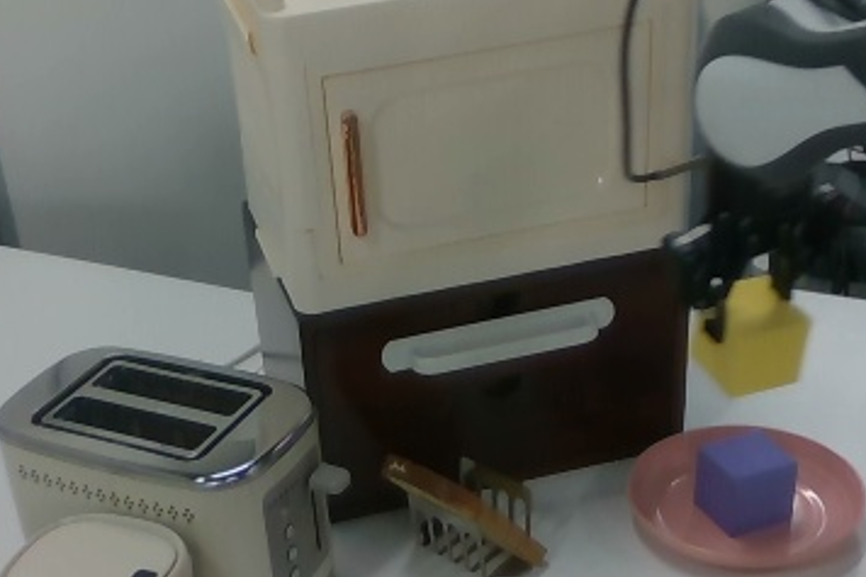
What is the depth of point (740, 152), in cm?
85.0
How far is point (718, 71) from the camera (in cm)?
83.7
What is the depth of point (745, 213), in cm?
102.4
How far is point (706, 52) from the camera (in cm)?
85.4
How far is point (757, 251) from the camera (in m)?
1.08
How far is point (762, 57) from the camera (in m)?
0.81
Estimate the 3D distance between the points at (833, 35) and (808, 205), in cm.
29.4
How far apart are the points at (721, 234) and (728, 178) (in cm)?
5.0
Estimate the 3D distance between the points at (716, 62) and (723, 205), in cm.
20.7
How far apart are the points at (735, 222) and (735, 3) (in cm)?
17.9
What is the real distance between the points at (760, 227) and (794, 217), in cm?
2.9
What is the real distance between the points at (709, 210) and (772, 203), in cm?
4.9
